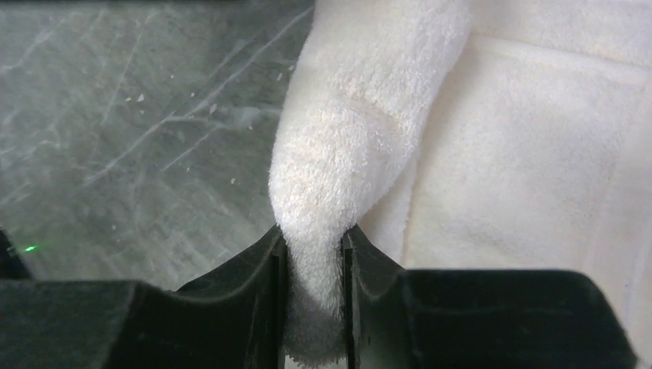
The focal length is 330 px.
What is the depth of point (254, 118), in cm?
20.5
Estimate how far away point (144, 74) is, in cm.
23.9
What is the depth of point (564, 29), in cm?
13.6
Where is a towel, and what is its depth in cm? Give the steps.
Position in the image: (384, 46)
Opposite edges: (275, 142), (392, 185)
Span in the image = sqrt((392 - 275)**2 + (185 - 142)**2) = 125 px
Physical span ~ 4.8 cm
Depth = focal length * physical span / span in the image = 330 * 4.8 / 125 = 12.7 cm
